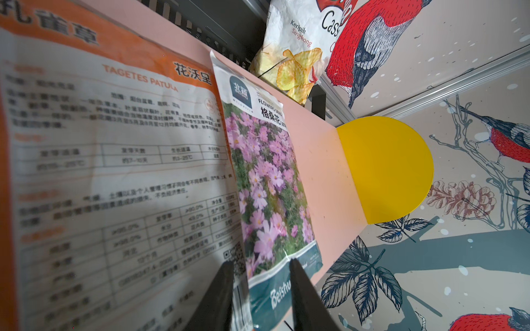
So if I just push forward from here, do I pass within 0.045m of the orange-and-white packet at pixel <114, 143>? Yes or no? no
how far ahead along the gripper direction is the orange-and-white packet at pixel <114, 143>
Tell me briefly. The orange-and-white packet at pixel <114, 143>: 0.011m.
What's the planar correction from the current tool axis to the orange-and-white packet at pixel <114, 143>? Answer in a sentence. The gripper should go 0.062m left and 0.059m up.
